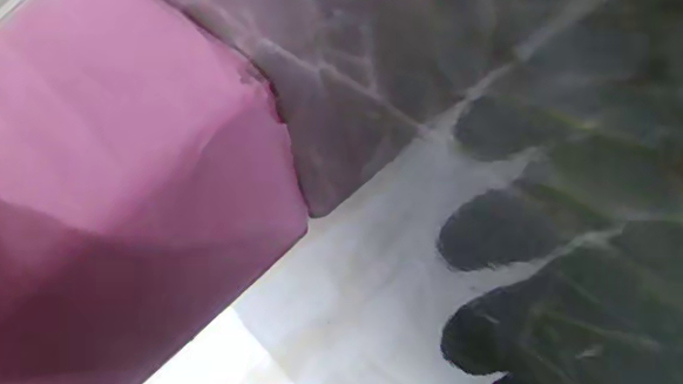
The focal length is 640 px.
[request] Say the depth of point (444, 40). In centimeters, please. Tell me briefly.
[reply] Point (444, 40) has a depth from the camera of 7.2 cm.
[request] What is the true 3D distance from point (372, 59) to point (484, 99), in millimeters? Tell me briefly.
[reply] A string stretched from point (372, 59) to point (484, 99) would measure 16 mm.
